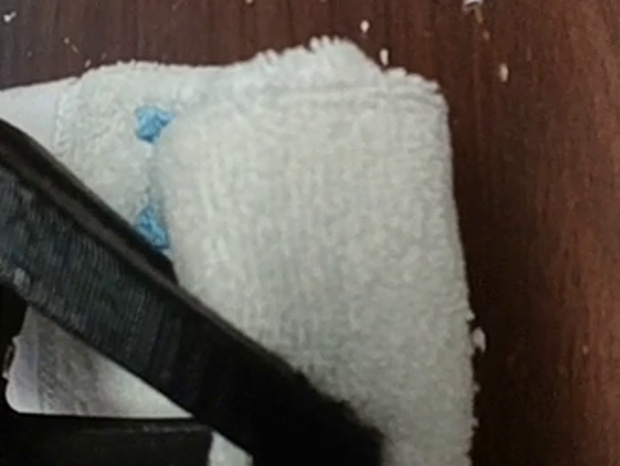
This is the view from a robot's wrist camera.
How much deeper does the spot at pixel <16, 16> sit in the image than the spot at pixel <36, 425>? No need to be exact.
The additional distance from the camera to the spot at pixel <16, 16>, beyond the spot at pixel <36, 425>, is 84mm.
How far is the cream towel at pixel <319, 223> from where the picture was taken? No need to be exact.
The distance from the camera to the cream towel at pixel <319, 223> is 77mm.
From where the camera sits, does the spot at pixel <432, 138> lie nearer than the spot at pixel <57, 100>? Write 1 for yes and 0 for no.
1
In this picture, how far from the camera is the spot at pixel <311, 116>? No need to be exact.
The depth of the spot at pixel <311, 116> is 77mm.
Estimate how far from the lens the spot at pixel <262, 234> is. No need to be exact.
The picture puts the spot at pixel <262, 234> at a depth of 77mm.
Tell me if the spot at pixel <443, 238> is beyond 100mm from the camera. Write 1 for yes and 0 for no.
0
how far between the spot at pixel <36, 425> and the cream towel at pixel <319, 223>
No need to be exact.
Taking depth into account, the spot at pixel <36, 425> and the cream towel at pixel <319, 223> are 65mm apart.
